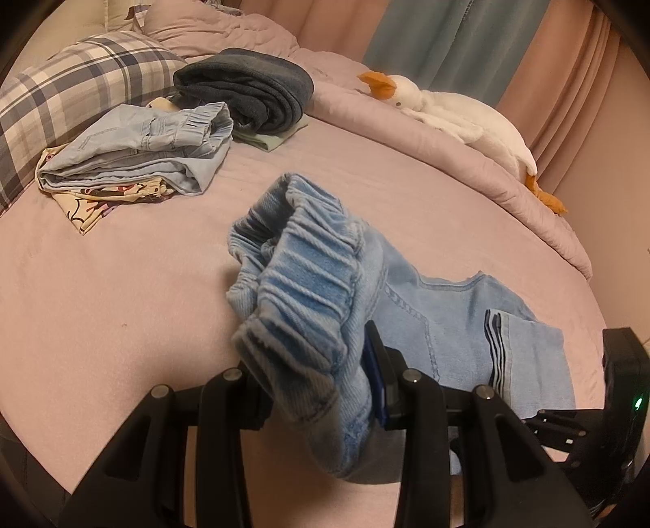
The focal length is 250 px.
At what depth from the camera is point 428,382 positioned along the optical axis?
7.2 cm

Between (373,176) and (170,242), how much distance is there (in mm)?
307

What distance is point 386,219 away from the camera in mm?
300

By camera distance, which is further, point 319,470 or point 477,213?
point 477,213

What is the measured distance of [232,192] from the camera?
246mm

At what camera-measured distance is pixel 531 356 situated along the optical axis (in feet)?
0.654

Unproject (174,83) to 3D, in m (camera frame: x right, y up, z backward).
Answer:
(-0.223, 0.265, -0.238)

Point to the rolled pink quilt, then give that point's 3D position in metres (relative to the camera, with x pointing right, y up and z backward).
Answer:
(406, 137), at (0.177, 0.282, -0.480)

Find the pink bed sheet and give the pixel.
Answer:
[121,293]

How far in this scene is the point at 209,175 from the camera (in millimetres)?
229

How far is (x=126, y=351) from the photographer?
117mm

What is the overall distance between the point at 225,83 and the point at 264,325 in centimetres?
35.2

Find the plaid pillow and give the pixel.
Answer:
(68, 85)

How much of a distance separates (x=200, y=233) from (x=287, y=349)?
16.6 centimetres

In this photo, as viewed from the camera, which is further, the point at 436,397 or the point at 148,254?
the point at 148,254

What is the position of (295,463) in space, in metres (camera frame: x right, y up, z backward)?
(-0.019, -0.117, -0.112)

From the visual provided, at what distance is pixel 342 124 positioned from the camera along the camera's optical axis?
478 millimetres

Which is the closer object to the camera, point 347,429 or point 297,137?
point 347,429

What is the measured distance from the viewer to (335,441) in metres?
0.076

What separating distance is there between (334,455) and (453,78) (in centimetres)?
145.4
